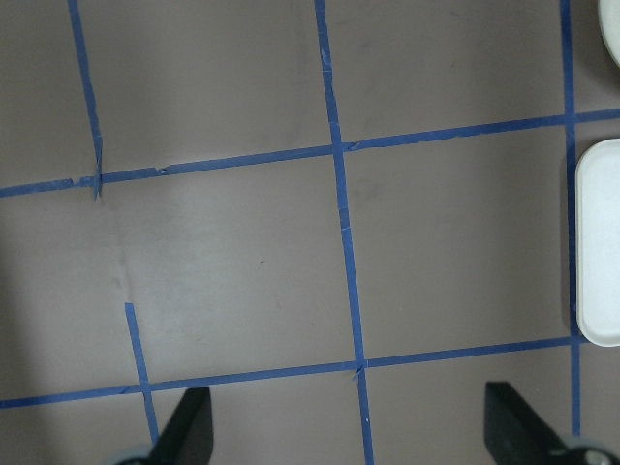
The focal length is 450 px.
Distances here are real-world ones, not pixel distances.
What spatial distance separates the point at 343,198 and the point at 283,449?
0.303 metres

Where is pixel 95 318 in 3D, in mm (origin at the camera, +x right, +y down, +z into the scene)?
(-245, 99, 498)

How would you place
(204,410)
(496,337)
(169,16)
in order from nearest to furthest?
(204,410)
(169,16)
(496,337)

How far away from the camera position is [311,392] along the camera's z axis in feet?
1.676

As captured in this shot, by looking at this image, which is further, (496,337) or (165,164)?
(496,337)

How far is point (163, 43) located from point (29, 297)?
31.3cm

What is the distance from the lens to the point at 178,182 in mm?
470

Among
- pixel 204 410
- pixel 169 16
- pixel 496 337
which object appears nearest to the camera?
pixel 204 410

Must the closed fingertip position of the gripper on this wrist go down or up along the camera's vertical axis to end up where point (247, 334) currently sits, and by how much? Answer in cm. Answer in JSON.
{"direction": "down", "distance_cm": 5.8}

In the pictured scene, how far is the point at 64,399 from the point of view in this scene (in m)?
0.516

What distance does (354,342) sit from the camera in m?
0.500

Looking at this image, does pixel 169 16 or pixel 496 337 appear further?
pixel 496 337

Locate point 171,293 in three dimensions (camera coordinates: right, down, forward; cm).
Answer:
(-15.8, 7.0, 49.2)

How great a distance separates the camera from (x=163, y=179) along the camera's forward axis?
0.469m

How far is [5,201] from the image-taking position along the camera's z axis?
47.4cm

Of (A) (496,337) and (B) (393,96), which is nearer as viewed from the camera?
(B) (393,96)

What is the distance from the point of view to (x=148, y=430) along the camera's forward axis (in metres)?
0.521

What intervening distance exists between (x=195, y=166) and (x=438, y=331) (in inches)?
12.55

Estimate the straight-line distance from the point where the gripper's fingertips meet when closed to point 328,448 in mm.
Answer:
412

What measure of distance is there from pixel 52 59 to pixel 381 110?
0.336 metres

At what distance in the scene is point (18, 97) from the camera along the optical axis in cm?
45.6

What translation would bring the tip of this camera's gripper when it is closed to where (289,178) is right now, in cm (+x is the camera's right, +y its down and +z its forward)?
(-3.9, -11.3, 31.0)

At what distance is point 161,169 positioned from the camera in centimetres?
46.7

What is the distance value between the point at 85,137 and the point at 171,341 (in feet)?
0.779

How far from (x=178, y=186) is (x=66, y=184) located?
0.118 meters

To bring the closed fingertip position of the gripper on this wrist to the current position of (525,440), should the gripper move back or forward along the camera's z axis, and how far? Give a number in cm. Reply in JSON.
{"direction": "back", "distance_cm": 4.2}

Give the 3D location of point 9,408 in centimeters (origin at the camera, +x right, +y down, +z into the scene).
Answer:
(-35.8, 20.9, 51.8)
